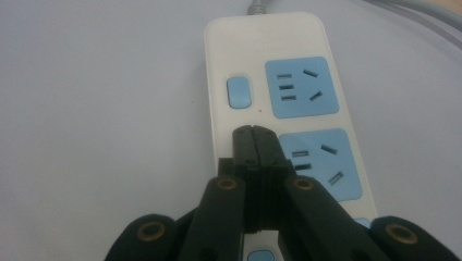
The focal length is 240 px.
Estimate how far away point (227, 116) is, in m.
0.121
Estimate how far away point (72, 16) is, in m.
0.174
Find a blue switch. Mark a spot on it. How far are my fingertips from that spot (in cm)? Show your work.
Where the fingertips would meet: pixel (249, 144), depth ≈ 11.2 cm
Blue switch: pixel (238, 91), depth ≈ 12.4 cm
Ahead = object depth - fingertip depth = 12.4 - 11.2 = 1.2 cm
Right of the fingertips ≈ -0.5 cm
Down from the fingertips ≈ -2.7 cm
Total distance = √(ahead² + right² + down²) = √(1.2² + (-0.5)² + (-2.7)²) = 3.0 cm
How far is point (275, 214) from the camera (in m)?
0.079
